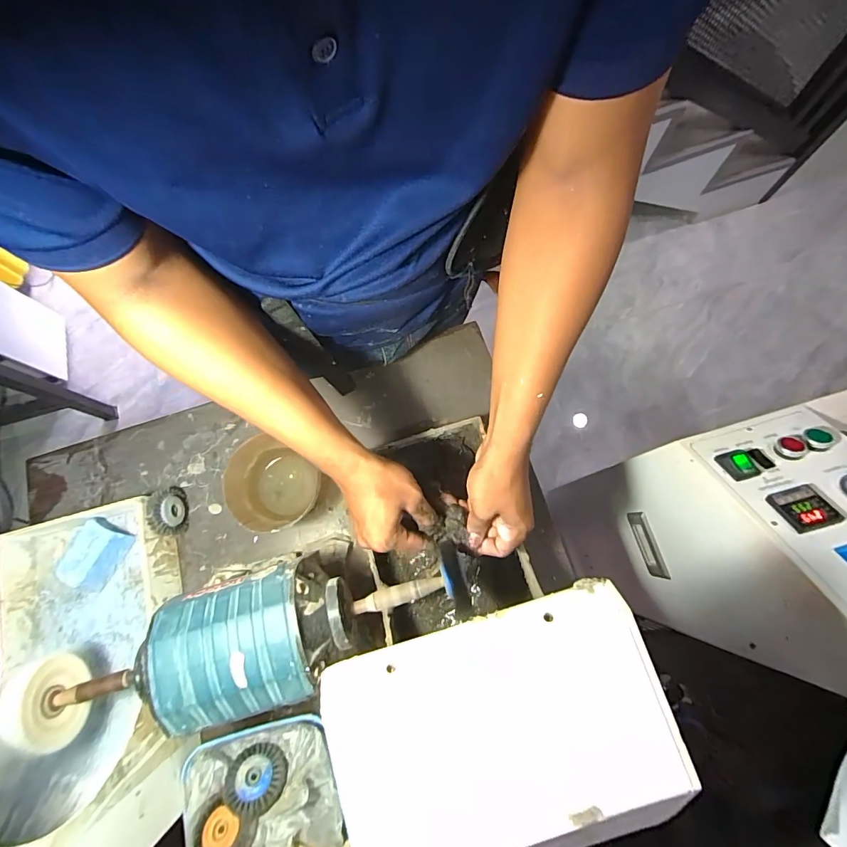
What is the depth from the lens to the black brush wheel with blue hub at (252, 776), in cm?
48.0
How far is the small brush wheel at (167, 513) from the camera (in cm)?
58.1
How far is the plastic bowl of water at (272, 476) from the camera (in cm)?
57.0
